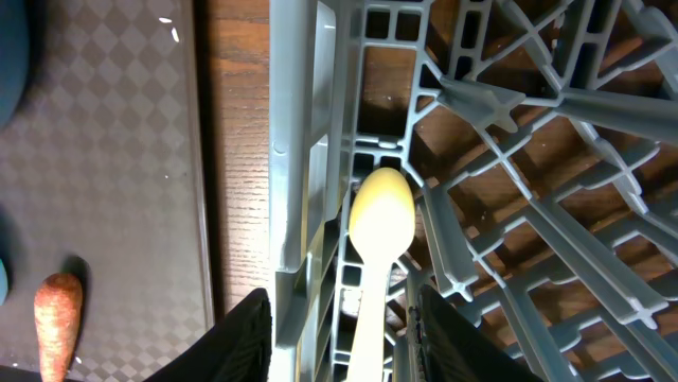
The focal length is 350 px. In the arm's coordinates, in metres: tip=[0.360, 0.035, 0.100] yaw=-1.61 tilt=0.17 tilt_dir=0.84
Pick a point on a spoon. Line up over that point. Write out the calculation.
Spoon: pixel (382, 210)
Spot straight below the gripper: (358, 208)
Gap right in the picture: about 0.012 m
Gap up in the picture: about -0.001 m
Picture right, in the arm's axes = (cos(yaw), sin(yaw)) = (cos(-1.61), sin(-1.61)) = (-0.039, -0.999)
Picture up, in the arm's axes = (-sin(yaw), cos(yaw)) = (0.999, -0.039)
Move = gap right * picture right + gap up * picture up = 0.012 * (-0.039, -0.999) + (-0.001) * (0.999, -0.039) = (-0.001, -0.012) m
Target = tip + move = (0.360, 0.035) + (-0.001, -0.012) = (0.359, 0.023) m
Length of the move = sqrt((-0.001)^2 + (-0.012)^2) = 0.012 m
Lined up to begin with (within 0.02 m)? 0.012 < 0.02, so yes
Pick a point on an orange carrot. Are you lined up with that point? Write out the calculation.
Orange carrot: pixel (57, 304)
Spot straight below the gripper: (358, 208)
Gap right in the picture: about -0.207 m
Gap up in the picture: about -0.087 m
Picture right, in the arm's axes = (cos(yaw), sin(yaw)) = (cos(-1.61), sin(-1.61)) = (-0.039, -0.999)
Picture up, in the arm's axes = (-sin(yaw), cos(yaw)) = (0.999, -0.039)
Move = gap right * picture right + gap up * picture up = -0.207 * (-0.039, -0.999) + (-0.087) * (0.999, -0.039) = (-0.079, 0.210) m
Target = tip + move = (0.360, 0.035) + (-0.079, 0.210) = (0.281, 0.245) m
Length of the move = sqrt((-0.079)^2 + 0.210^2) = 0.224 m
Lined up (within 0.02 m)? 0.224 >= 0.02, so no
